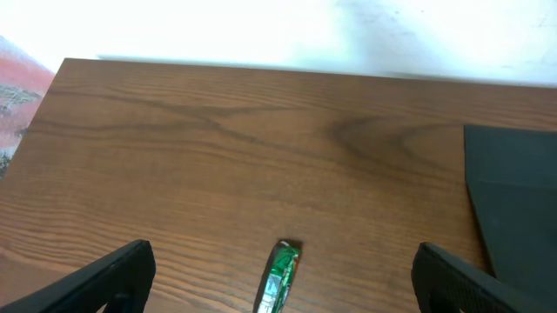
The depth of the green packet near (278, 280) is 31.8 cm.
The depth of the spot at (176, 281) is 36.0 cm.
The depth of the spot at (15, 241) is 41.4 cm.
The depth of the spot at (503, 247) is 28.4 cm.
The depth of the spot at (200, 43) is 46.3 cm.
The depth of the spot at (339, 63) is 44.0 cm.
The spot at (505, 46) and the green packet near (278, 280) are 40.5 cm apart.
Measured point to point, the spot at (339, 63) and the spot at (15, 241) are 55.6 cm apart.
